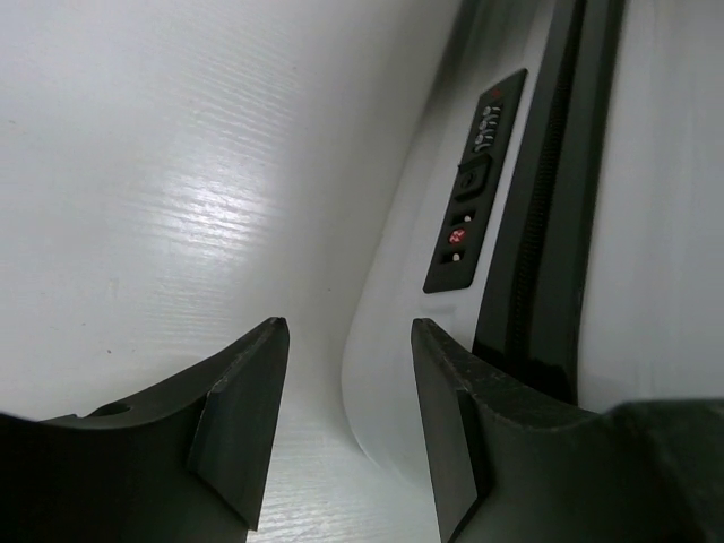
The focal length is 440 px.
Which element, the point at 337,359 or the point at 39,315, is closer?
the point at 39,315

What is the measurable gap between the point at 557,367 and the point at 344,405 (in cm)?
12.2

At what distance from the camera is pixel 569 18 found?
148 mm

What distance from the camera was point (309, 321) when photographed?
0.21 metres

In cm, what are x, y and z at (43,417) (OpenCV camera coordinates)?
(-11.1, 4.8, 15.1)

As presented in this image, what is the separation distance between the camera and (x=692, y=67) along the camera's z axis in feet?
0.39

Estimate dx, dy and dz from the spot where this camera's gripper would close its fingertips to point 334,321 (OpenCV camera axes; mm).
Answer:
(-9, 5, 69)

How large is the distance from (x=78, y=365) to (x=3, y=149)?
0.08m

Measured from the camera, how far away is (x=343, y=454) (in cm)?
21.5

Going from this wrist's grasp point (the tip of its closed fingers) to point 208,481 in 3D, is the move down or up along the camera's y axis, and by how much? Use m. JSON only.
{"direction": "down", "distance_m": 0.020}

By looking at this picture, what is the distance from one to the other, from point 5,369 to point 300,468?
121mm

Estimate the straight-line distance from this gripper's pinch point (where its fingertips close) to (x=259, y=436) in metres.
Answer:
0.05

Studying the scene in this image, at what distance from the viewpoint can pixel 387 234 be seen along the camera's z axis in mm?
232

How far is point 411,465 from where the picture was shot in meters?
0.15

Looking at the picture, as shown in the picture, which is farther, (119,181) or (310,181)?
(310,181)

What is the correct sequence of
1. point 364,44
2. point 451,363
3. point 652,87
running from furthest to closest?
point 364,44 → point 652,87 → point 451,363

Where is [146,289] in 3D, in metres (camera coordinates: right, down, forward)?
(-0.086, 0.004, 0.174)

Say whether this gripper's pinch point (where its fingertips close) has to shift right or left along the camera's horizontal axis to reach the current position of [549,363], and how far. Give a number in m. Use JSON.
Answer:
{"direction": "right", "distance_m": 0.051}

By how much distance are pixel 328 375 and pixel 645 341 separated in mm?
145

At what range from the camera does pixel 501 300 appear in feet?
0.40

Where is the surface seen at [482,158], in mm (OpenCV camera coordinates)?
(45, -46, 171)

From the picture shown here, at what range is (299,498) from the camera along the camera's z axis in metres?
0.20

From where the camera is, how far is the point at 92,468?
5.0cm

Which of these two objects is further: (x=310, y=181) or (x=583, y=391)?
(x=310, y=181)

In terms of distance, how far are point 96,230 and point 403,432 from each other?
137 mm

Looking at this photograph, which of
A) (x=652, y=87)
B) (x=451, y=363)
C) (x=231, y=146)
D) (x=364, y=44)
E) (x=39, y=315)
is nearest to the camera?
(x=451, y=363)

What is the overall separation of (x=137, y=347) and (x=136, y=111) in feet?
0.31
